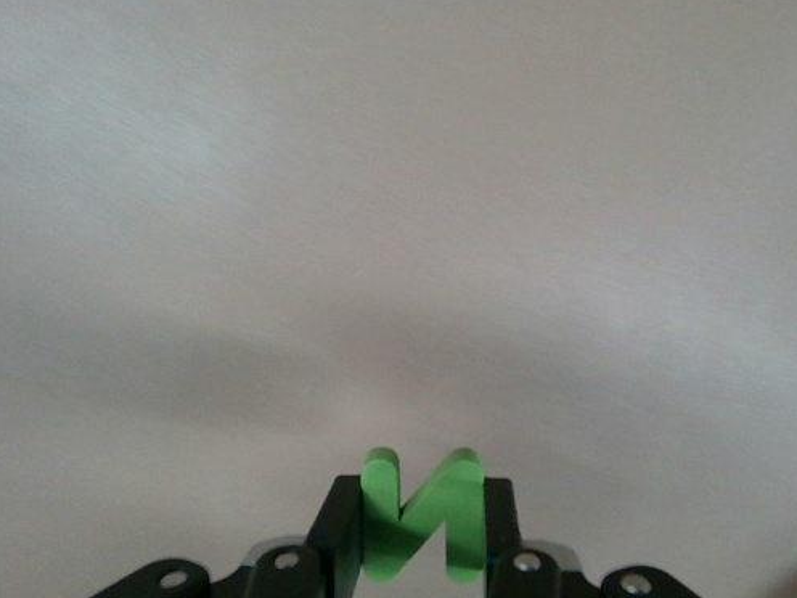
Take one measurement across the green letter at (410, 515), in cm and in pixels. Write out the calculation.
True size: about 2.8 cm
Edges: (363, 515), (482, 515)
Apparent size = 482 - 363 = 119 px
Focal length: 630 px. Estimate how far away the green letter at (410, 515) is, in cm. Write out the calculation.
Depth = focal length * true size / apparent size = 630 * 2.8 / 119 = 14.8 cm
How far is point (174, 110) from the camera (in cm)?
21.7
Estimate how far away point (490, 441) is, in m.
0.252
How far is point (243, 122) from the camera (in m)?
0.222
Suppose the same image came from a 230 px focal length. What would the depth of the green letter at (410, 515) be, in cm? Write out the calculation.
Depth = focal length * true size / apparent size = 230 * 2.8 / 119 = 5.4 cm
